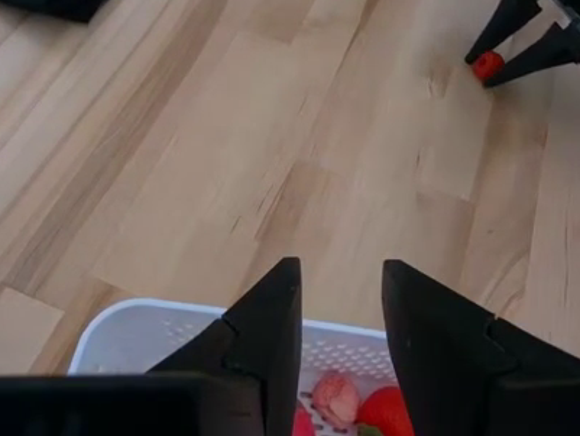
[request] For avoiding the strawberry seen at (381, 413), which lateral direction is correct for the gripper?
[reply] left
[request] If the gripper moves 20 cm straight forward, do its fingertips undershoot the position level with the strawberry seen at (381, 413)?
[reply] no
